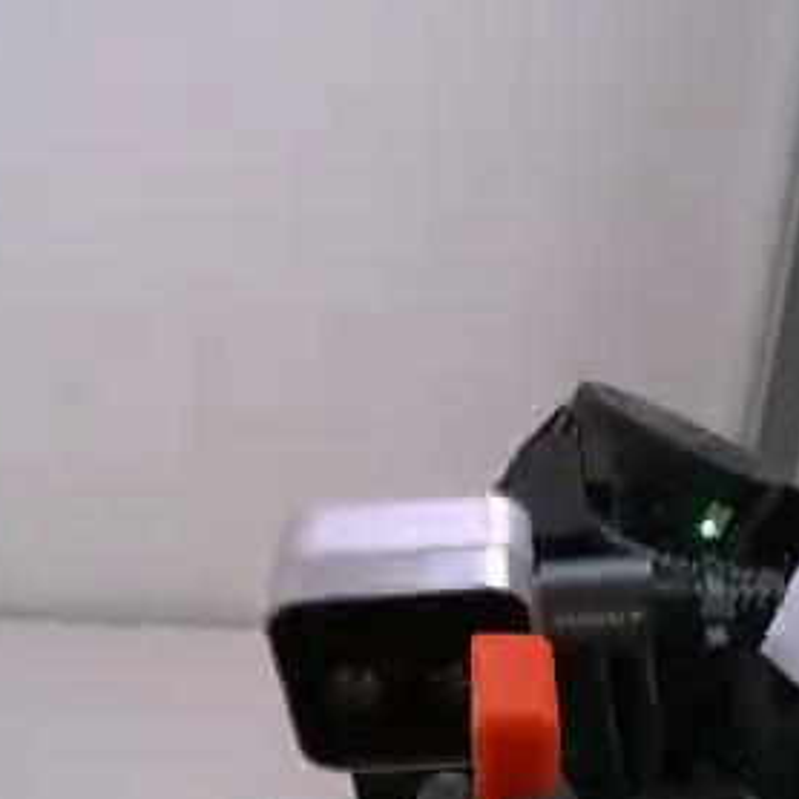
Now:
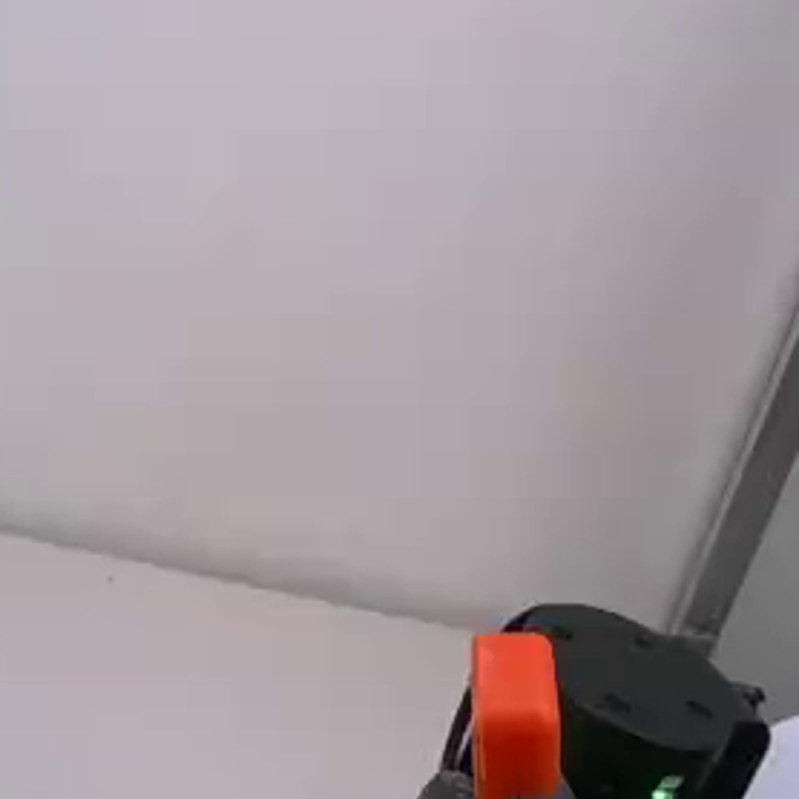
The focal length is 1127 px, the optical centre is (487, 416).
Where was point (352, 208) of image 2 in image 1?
[319, 225]
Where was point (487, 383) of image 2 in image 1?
[488, 379]
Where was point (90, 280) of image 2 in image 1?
[71, 345]
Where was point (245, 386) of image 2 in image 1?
[245, 426]
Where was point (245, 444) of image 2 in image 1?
[256, 485]
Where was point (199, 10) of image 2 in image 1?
[132, 52]
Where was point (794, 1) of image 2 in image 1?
out of view
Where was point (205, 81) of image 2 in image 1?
[150, 123]
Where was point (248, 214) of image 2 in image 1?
[217, 249]
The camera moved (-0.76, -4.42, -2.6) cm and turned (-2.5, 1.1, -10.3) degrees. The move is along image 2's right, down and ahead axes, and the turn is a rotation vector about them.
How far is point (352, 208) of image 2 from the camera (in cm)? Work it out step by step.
Same point in image 1: (319, 225)
Lens distortion: small
With the camera's turn undone = (319, 225) rotated by (2.5, -1.1, 10.3) degrees = (337, 144)
Disparity in y = 144 - 208 = -64 px
Pixels from centre = 144 - 416 = -272 px
Depth = (focal length * move down - pixels from centre * move ahead) / disparity = (1127 * (-4.42) - (-272) * (-2.6)) / (-64) = (-4981.34 - 707.2) / (-64) = -5688.54 / (-64) = 88.9 cm
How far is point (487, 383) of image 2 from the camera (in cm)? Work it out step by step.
Same point in image 1: (488, 379)
Lens distortion: small
With the camera's turn undone = (488, 379) rotated by (2.5, -1.1, 10.3) degrees = (477, 329)
Disparity in y = 329 - 383 = -54 px
Pixels from centre = 329 - 416 = -87 px
Depth = (focal length * move down - pixels from centre * move ahead) / disparity = (1127 * (-4.42) - (-87) * (-2.6)) / (-54) = (-4981.34 - 226.2) / (-54) = -5207.54 / (-54) = 96.4 cm
